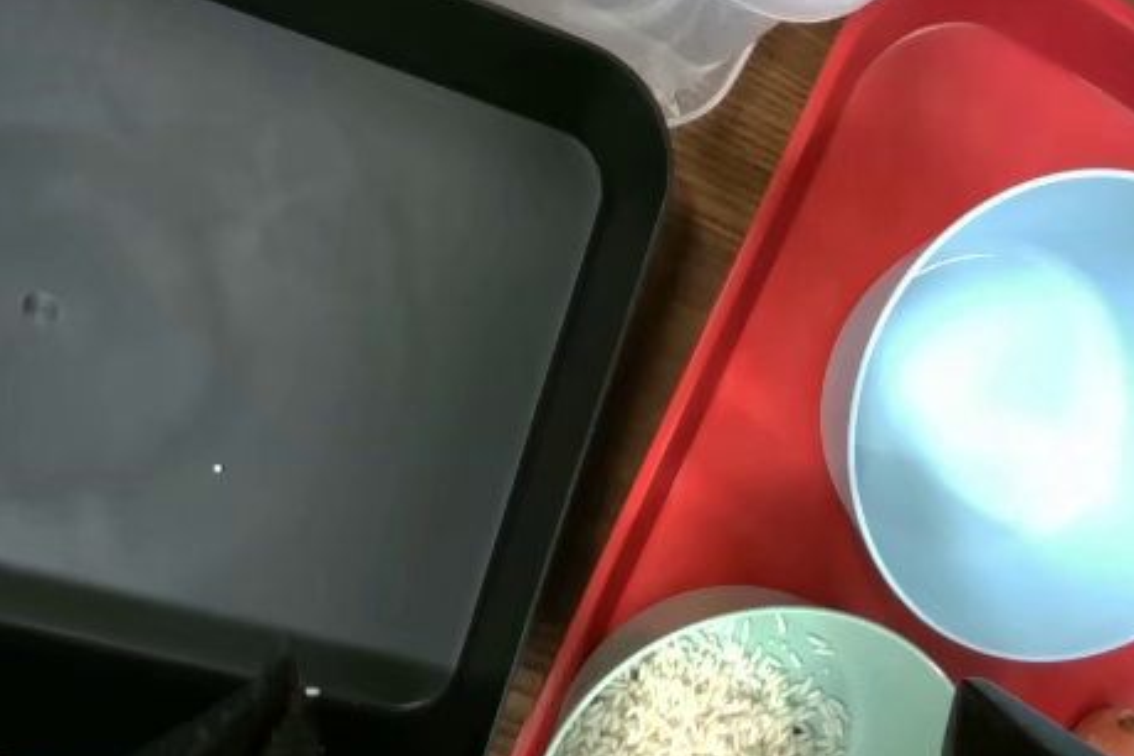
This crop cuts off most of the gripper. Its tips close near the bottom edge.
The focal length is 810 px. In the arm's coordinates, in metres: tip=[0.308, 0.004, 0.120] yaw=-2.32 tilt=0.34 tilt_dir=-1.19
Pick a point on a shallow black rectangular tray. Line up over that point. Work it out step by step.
Shallow black rectangular tray: at (25, 660)
Spot straight below the gripper: (566, 523)
Gap right in the image ~ -0.137 m
Gap up in the image ~ -0.042 m
Image right, in the arm's axes = (cos(yaw), sin(yaw)) = (cos(-2.32), sin(-2.32)) = (-0.681, -0.732)
Image up, in the arm's axes = (-sin(yaw), cos(yaw)) = (0.732, -0.681)
Move = gap right * image right + gap up * image up = -0.137 * (-0.681, -0.732) + (-0.042) * (0.732, -0.681) = (0.063, 0.129) m
Goal = tip + move = (0.308, 0.004) + (0.063, 0.129) = (0.371, 0.133) m
Distance to move = sqrt(0.063**2 + 0.129**2) = 0.144 m
Lined up before moving (within 0.02 m)? 0.144 >= 0.02, so no
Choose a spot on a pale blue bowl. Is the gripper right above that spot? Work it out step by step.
Pale blue bowl: at (1058, 413)
Spot straight below the gripper: (566, 523)
Gap right in the image ~ 0.151 m
Gap up in the image ~ 0.019 m
Image right, in the arm's axes = (cos(yaw), sin(yaw)) = (cos(-2.32), sin(-2.32)) = (-0.681, -0.732)
Image up, in the arm's axes = (-sin(yaw), cos(yaw)) = (0.732, -0.681)
Move = gap right * image right + gap up * image up = 0.151 * (-0.681, -0.732) + 0.019 * (0.732, -0.681) = (-0.089, -0.123) m
Goal = tip + move = (0.308, 0.004) + (-0.089, -0.123) = (0.219, -0.119) m
Distance to move = sqrt((-0.089)**2 + (-0.123)**2) = 0.152 m
Lined up (within 0.02 m)? 0.152 >= 0.02, so no
